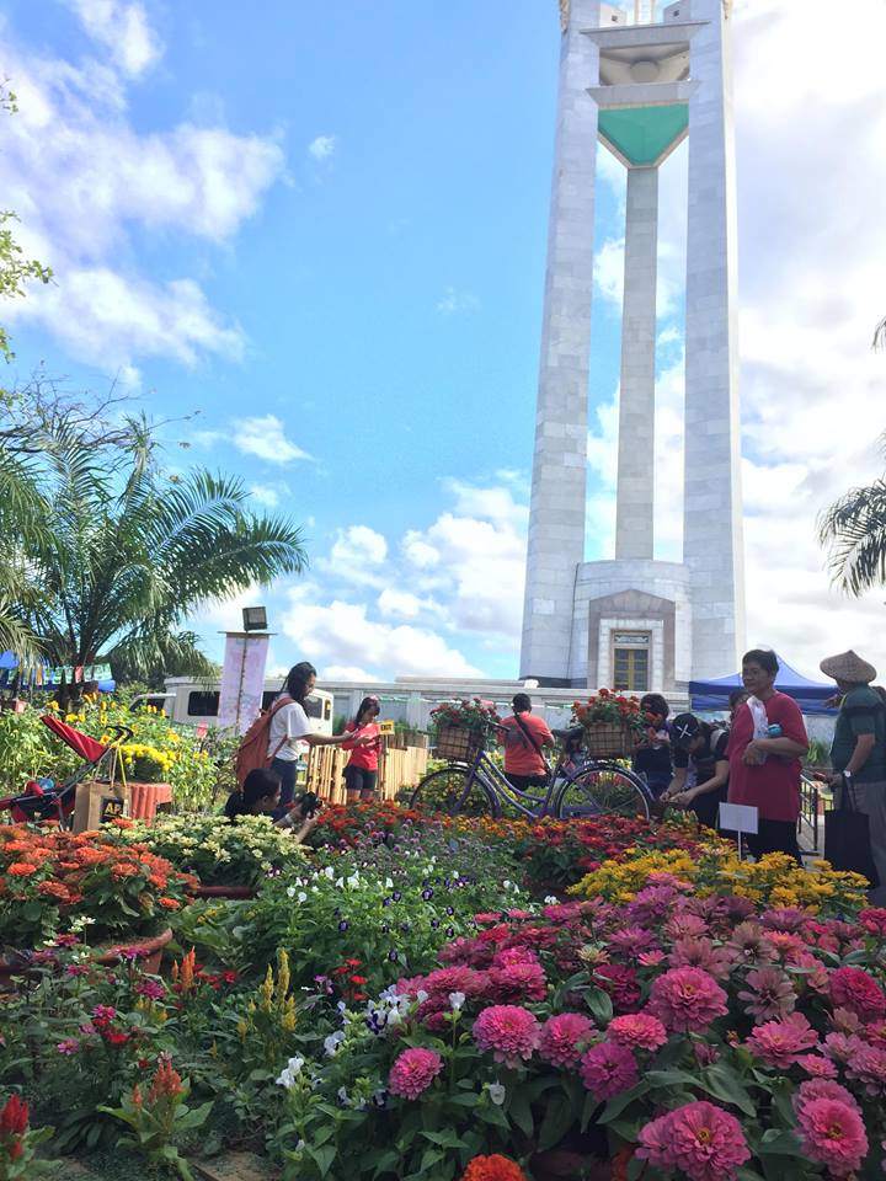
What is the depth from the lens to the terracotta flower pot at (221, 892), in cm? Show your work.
Opposite edges: (196, 892), (255, 893)
Actual span across the line of sight ≈ 35.5 cm
Span in the image = √((255 - 196)² + (893 - 892)²) = 59 px
Focal length ≈ 940 px
Depth = focal length × actual span / span in the image = 940 × 35.5 / 59 = 565.6 cm
